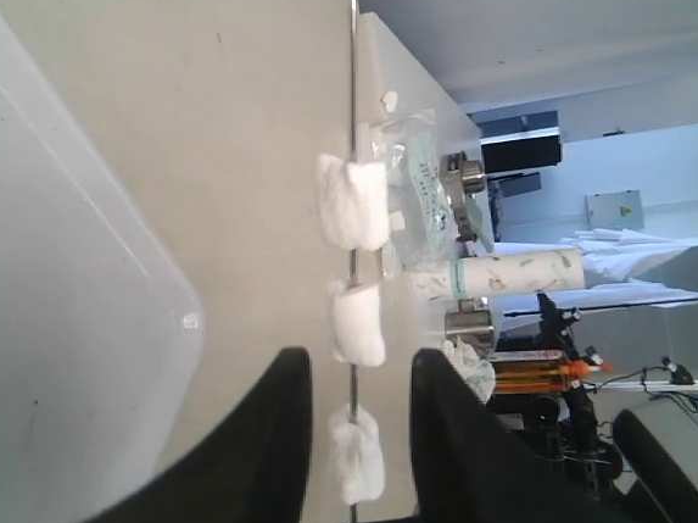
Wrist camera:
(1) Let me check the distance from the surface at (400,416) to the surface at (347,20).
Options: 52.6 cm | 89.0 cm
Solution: 52.6 cm
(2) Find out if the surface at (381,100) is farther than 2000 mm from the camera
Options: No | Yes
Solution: No
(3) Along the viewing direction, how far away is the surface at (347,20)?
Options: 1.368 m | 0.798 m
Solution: 0.798 m
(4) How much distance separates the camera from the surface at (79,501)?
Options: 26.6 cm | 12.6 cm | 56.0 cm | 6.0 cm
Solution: 26.6 cm
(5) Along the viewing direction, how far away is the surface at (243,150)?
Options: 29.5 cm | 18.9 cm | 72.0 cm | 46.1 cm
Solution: 46.1 cm
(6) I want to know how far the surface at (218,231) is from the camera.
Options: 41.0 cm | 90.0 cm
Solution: 41.0 cm
